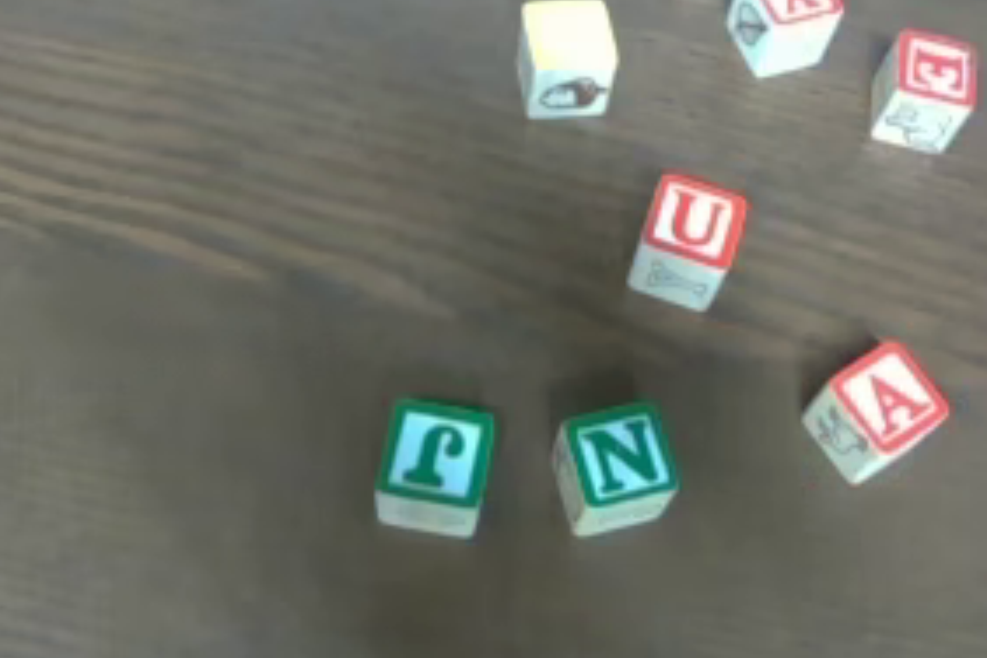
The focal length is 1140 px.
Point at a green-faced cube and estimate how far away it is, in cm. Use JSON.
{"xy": [432, 474], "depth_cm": 32.6}
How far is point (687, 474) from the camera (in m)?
0.369
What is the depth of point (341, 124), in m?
0.409
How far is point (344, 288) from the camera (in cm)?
38.1
